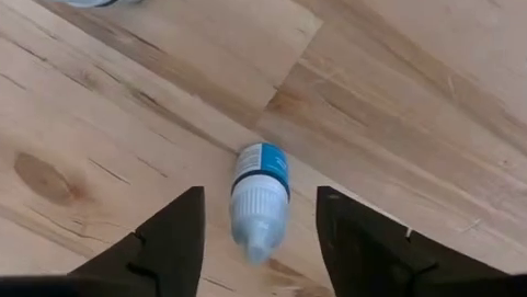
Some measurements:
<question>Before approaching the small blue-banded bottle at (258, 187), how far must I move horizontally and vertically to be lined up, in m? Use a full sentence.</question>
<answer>The horizontal and vertical correction to target the small blue-banded bottle at (258, 187) is 0.003 metres to the left and 0.007 metres up.</answer>
